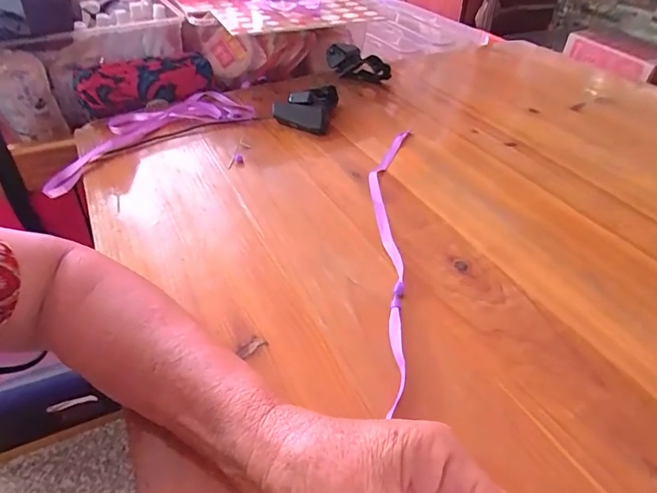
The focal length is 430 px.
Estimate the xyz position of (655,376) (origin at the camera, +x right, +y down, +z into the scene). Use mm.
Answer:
(224, 89, 293)

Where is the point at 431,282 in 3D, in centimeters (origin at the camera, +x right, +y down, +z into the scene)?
(8.6, 3.0, 35.5)

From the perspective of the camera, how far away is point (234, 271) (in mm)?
365

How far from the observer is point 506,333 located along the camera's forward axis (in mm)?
314

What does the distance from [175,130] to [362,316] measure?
38.0cm

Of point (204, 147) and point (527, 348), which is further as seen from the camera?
point (204, 147)

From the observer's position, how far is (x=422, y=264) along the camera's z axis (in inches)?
14.52

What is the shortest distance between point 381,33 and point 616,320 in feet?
2.678

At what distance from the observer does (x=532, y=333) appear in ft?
1.035

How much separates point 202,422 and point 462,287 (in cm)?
22.5

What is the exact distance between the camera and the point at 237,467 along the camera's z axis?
19.0 cm

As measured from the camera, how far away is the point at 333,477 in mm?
158

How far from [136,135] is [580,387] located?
546mm

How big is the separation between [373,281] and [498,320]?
9.9cm

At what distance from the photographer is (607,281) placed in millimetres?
359

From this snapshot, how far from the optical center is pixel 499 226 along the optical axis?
1.330 ft

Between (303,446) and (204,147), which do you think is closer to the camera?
(303,446)

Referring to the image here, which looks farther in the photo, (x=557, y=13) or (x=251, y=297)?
(x=557, y=13)

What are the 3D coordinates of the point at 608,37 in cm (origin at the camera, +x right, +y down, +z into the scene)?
(143.9, -107.2, 219.5)

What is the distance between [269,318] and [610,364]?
0.247 m

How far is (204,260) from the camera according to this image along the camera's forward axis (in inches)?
14.83

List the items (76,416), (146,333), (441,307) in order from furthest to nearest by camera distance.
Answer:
(76,416), (441,307), (146,333)

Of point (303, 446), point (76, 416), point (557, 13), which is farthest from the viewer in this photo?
point (557, 13)
